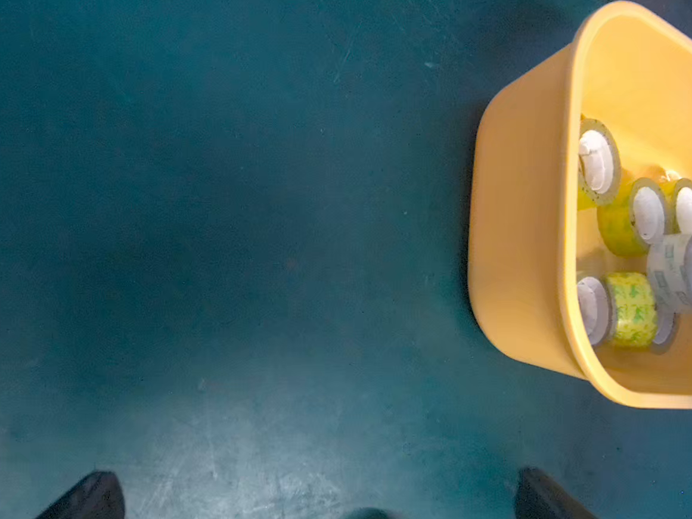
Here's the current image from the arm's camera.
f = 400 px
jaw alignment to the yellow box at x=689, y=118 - 22.2 centimeters to the right and 4.3 centimeters up.
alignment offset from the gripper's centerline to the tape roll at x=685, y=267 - 20.5 centimeters to the right and 2.4 centimeters down.
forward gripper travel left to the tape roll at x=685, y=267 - 13.1 centimeters.
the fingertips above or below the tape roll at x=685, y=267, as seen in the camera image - Below.
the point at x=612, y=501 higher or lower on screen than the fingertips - Lower.
